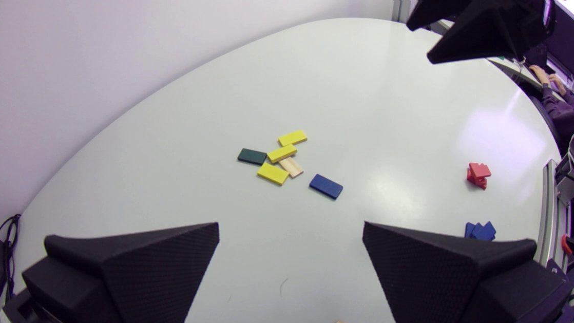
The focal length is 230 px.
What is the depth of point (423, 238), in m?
0.066
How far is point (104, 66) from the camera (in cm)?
38.7
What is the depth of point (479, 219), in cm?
25.9
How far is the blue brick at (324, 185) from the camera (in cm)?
32.2
